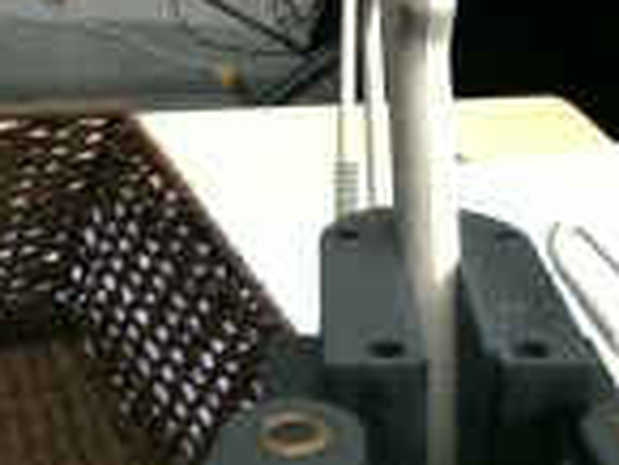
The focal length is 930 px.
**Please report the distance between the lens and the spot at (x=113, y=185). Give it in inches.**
15.0 inches.

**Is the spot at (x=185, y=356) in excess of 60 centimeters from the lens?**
No.

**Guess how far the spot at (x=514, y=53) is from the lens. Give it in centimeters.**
158.0 centimeters.

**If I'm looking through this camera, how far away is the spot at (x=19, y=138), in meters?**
0.351 meters.

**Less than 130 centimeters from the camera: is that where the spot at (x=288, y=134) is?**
Yes.

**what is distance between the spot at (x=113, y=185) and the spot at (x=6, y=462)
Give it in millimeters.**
116 millimeters.

